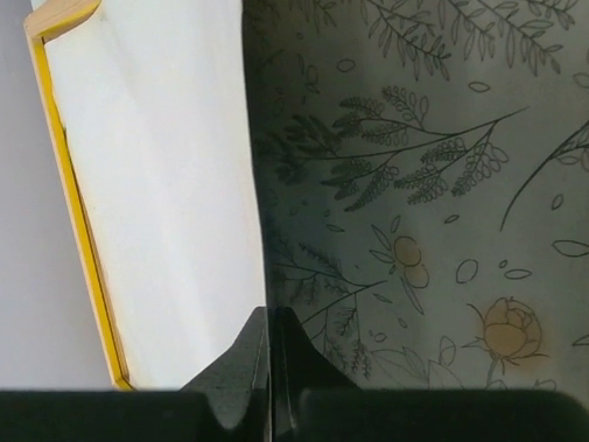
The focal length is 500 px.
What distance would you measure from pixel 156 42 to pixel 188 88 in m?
0.033

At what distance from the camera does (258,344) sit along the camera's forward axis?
10.6 centimetres

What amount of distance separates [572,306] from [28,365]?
489 mm

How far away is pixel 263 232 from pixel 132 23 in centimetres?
13.6

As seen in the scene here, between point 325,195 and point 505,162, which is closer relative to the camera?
point 505,162

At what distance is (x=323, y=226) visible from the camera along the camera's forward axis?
188mm

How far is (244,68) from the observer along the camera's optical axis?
20.2cm

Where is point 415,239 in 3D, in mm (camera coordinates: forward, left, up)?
(154, -37, -6)

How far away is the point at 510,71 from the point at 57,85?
1.197 ft

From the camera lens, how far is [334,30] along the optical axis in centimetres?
16.0

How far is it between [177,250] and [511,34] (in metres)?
0.227

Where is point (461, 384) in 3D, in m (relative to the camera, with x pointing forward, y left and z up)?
(0.153, -0.051, -0.051)

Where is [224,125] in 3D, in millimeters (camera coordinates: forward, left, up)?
(223, 31, 42)

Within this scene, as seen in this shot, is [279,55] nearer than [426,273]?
No

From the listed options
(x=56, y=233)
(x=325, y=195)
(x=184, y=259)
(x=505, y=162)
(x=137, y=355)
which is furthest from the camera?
(x=56, y=233)

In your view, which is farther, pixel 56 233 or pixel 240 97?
pixel 56 233

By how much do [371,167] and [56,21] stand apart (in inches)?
10.98

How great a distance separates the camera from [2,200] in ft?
1.505

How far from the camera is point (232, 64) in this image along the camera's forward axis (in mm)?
206

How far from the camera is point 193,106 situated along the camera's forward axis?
0.240 m

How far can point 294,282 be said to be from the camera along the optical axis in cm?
21.2

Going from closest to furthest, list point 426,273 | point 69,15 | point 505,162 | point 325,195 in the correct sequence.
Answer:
1. point 505,162
2. point 426,273
3. point 325,195
4. point 69,15

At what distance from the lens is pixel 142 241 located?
0.343 metres
